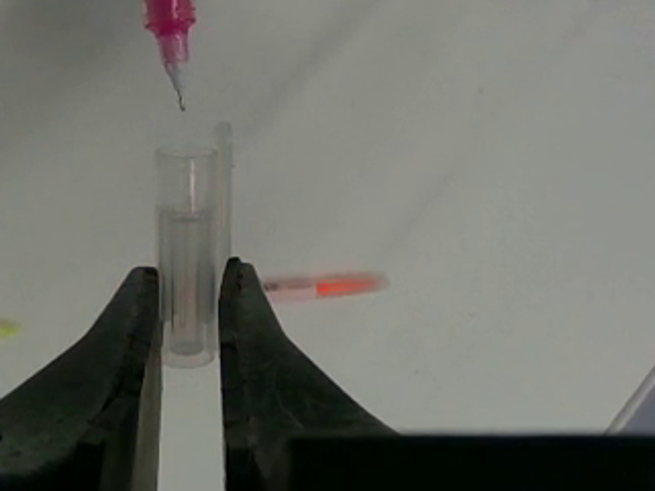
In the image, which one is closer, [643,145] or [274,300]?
[274,300]

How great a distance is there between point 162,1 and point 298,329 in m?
0.32

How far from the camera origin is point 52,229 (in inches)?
13.30

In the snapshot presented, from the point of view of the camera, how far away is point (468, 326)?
52.3 centimetres

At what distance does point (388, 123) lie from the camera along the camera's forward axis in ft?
1.42

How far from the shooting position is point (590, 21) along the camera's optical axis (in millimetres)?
506

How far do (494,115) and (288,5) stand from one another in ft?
0.53

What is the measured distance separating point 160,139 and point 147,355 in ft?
0.87

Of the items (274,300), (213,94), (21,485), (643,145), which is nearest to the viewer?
(21,485)

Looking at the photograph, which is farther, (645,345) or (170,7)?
(645,345)

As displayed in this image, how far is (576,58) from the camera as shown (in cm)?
50.9

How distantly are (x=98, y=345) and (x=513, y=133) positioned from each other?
16.72 inches

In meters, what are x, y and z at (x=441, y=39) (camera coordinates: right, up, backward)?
(0.061, 0.111, -0.438)

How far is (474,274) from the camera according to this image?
0.51 metres

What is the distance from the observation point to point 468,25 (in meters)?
0.45

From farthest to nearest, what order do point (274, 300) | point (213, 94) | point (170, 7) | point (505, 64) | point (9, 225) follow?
point (505, 64)
point (274, 300)
point (213, 94)
point (9, 225)
point (170, 7)

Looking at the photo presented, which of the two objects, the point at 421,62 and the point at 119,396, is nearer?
the point at 119,396

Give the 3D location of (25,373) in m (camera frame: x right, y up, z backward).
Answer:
(-0.134, -0.058, -0.351)

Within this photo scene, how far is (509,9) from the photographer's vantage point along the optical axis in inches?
18.17

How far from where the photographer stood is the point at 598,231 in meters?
0.58

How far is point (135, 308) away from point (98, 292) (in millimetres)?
257

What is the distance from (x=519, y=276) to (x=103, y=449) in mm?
491

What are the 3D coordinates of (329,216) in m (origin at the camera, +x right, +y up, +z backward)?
(0.000, 0.015, -0.429)
